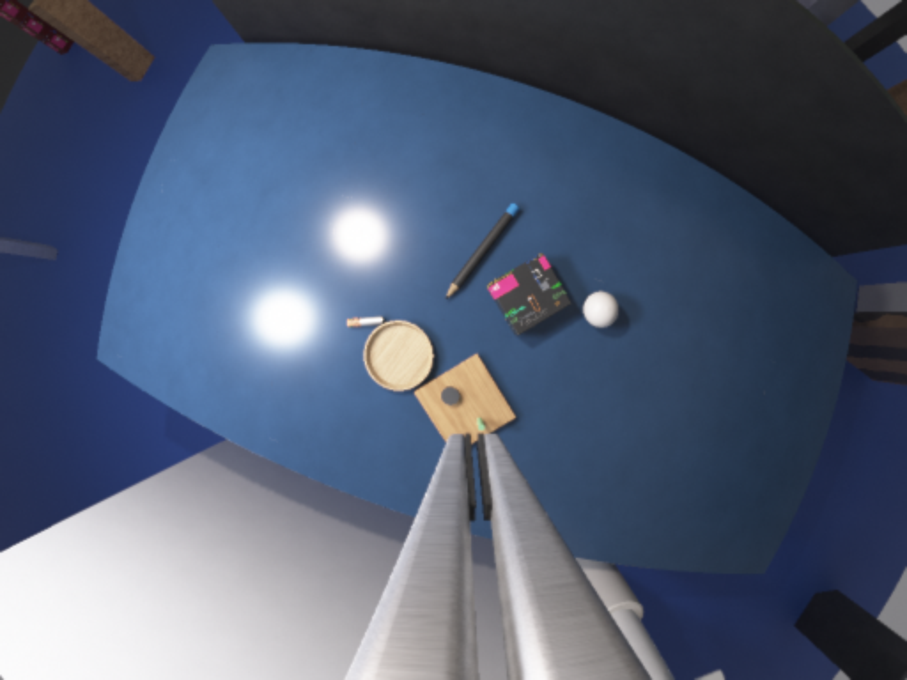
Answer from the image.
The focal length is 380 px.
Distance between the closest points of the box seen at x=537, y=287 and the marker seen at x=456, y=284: 23 millimeters
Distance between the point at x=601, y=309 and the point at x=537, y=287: 78 millimeters
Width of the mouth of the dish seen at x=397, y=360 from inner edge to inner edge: 78 millimeters
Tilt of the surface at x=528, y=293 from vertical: 90 degrees
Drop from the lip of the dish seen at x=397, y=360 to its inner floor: 10 millimeters
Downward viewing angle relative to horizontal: 88 degrees
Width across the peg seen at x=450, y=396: 22 millimeters
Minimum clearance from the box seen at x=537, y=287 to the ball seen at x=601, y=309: 20 millimeters
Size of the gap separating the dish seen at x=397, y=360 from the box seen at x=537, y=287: 90 millimeters
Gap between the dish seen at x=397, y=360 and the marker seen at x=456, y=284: 46 millimeters
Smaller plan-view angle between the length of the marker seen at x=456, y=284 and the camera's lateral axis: 53 degrees
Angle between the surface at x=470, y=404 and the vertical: 90 degrees
